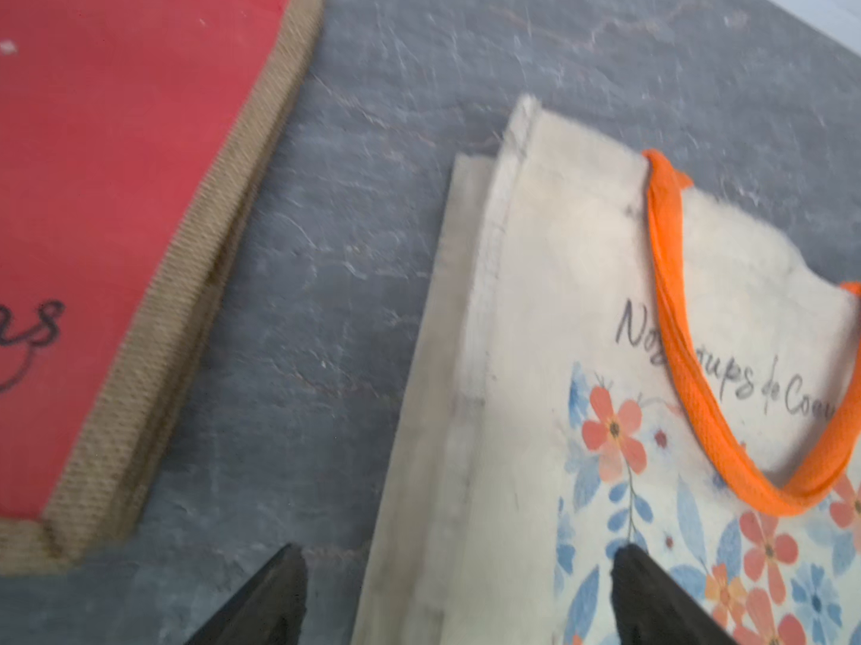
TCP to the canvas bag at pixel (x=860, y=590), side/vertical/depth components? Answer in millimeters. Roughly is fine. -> right: 213 / down: 124 / forward: 69
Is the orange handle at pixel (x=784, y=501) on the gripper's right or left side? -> right
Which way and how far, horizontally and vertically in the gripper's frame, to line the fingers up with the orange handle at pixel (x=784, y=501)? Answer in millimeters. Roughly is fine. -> right: 159 / down: 70
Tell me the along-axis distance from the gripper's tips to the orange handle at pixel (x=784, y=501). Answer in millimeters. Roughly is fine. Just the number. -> 77
